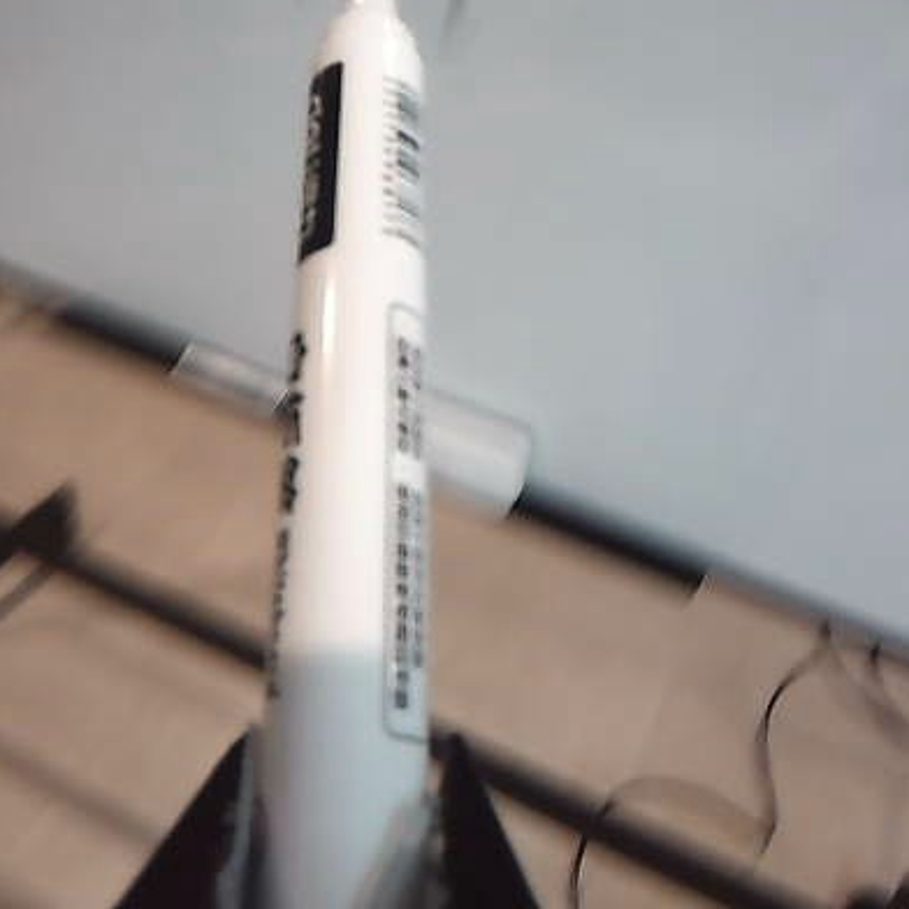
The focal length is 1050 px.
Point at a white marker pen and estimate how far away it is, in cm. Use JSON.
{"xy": [342, 759], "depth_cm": 8.6}
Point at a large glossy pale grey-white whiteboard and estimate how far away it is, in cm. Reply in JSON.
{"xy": [805, 80], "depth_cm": 57.0}
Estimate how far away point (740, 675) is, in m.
1.54
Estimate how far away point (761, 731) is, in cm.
146.1
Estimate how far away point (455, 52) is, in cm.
65.8
